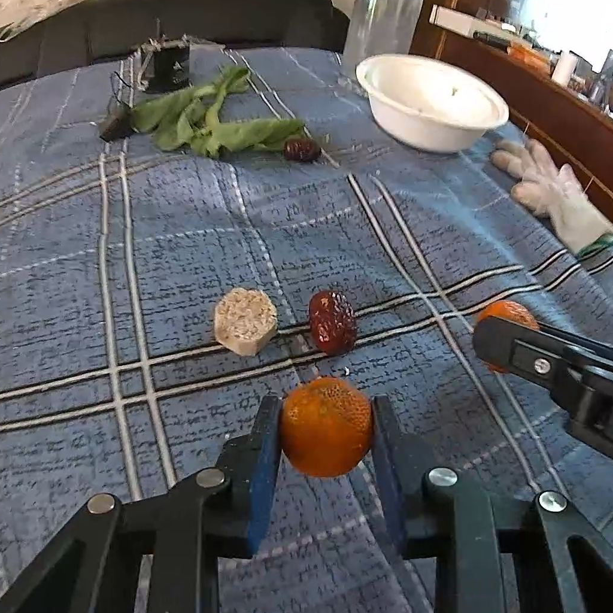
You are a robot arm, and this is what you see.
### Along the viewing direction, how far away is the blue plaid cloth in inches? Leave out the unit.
6.7

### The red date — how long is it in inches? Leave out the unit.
1.2

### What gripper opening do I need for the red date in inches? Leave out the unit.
0.8

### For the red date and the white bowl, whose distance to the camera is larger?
white bowl

